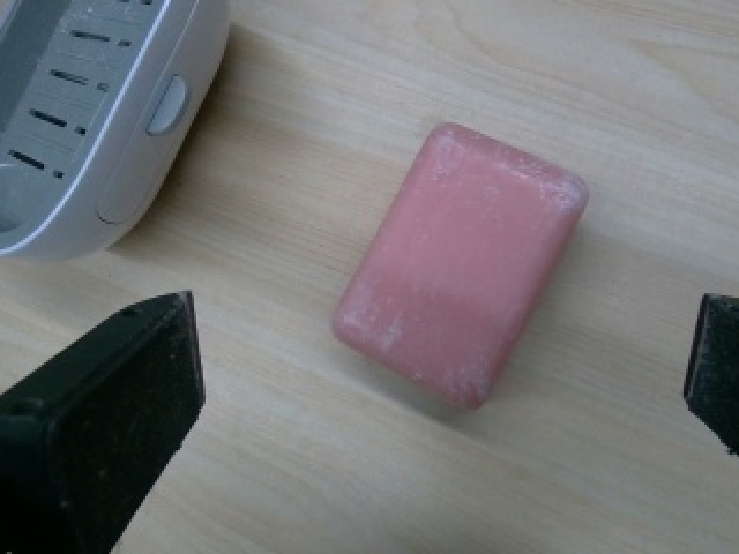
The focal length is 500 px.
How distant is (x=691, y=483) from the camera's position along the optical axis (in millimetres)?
147

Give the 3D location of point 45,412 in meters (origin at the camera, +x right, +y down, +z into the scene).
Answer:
(-0.036, 0.015, 0.058)

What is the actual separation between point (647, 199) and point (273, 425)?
5.88 inches

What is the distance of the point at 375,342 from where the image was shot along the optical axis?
0.479 feet

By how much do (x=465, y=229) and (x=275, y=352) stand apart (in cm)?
8.3

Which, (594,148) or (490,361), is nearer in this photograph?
(490,361)

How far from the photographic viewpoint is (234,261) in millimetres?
192

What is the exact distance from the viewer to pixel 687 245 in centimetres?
15.6

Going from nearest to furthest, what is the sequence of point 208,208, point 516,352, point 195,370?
point 195,370 < point 516,352 < point 208,208

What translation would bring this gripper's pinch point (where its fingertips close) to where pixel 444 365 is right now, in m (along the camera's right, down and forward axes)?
(0.006, 0.019, 0.029)

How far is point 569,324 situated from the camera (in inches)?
6.35

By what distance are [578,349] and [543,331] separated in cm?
1.2

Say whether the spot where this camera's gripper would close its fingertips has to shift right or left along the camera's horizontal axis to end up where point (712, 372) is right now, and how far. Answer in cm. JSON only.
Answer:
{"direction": "right", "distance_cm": 4.4}

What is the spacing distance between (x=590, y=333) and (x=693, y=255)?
0.137 feet

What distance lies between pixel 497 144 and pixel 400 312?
58 mm

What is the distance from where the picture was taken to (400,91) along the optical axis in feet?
0.611

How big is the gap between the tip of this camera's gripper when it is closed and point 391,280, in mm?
37

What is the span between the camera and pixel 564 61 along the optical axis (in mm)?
174

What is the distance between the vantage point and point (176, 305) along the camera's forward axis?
8.6 cm

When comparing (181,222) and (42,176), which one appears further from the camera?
(181,222)

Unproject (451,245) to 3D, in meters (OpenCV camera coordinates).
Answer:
(0.024, -0.009, 0.145)

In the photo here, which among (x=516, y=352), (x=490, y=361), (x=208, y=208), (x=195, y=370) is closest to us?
(x=195, y=370)

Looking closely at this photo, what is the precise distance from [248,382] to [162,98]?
0.322ft

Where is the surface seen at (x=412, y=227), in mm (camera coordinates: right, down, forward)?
(13, -15, 148)

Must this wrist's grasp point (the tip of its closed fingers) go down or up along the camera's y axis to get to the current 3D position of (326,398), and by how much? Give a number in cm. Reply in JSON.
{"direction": "down", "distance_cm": 3.6}

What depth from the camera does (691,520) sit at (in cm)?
14.5

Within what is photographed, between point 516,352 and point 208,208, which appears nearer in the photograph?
point 516,352
